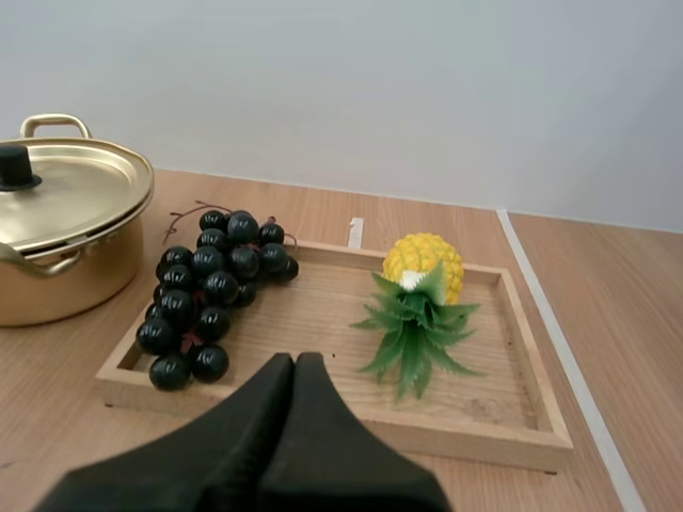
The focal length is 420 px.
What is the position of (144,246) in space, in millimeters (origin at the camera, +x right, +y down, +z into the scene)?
(-176, -12, 363)

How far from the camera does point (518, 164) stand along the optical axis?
1.463 ft

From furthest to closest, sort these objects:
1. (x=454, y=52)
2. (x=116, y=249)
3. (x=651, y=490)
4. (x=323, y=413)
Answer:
(x=454, y=52) → (x=116, y=249) → (x=651, y=490) → (x=323, y=413)

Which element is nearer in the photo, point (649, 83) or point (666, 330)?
point (666, 330)

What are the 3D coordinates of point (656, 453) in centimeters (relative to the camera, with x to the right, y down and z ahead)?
(18.6, 11.5, 24.3)

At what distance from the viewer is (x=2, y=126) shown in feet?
1.554

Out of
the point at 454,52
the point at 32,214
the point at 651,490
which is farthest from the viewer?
the point at 454,52

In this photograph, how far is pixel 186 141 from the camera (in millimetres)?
465

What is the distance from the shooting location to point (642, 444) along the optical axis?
247mm

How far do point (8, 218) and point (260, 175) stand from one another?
265 mm

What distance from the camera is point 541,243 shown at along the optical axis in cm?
42.7

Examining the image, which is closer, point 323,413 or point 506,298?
point 323,413

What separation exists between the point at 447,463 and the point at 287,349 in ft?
0.386

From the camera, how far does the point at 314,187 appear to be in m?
0.484

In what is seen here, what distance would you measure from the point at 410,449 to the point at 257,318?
13.3 centimetres

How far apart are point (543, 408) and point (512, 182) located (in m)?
0.290

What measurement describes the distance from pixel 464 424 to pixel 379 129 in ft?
1.032

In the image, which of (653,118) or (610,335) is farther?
(653,118)

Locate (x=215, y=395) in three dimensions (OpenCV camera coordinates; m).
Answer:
(-0.070, 0.073, 0.223)

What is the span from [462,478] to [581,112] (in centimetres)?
36.9

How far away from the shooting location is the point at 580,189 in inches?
17.93

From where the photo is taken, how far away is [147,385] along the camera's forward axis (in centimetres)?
22.3

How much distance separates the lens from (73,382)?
24.8cm
